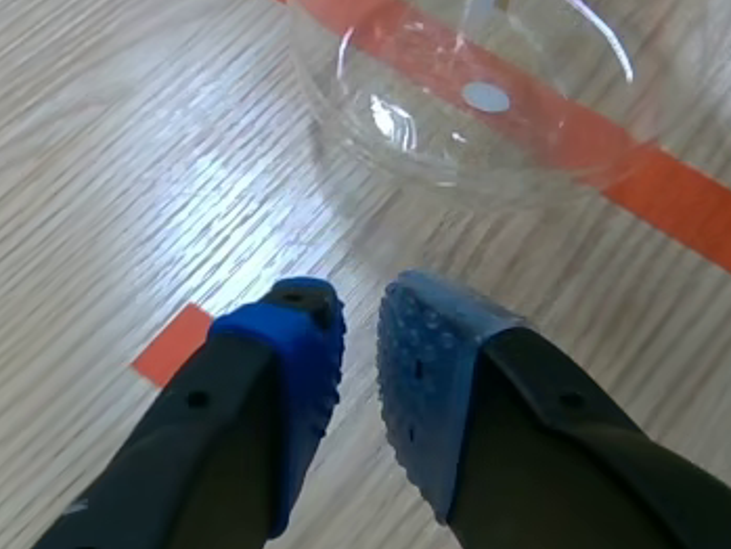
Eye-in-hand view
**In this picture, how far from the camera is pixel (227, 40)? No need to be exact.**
Approximately 22 cm.

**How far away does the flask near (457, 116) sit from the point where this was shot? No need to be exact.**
Approximately 21 cm.

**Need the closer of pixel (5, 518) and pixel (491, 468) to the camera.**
Pixel (491, 468).

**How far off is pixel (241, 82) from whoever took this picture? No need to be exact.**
Approximately 22 cm.

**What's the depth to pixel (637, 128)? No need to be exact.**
Approximately 21 cm.

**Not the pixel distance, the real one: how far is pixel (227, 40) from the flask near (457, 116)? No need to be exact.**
Approximately 7 cm.

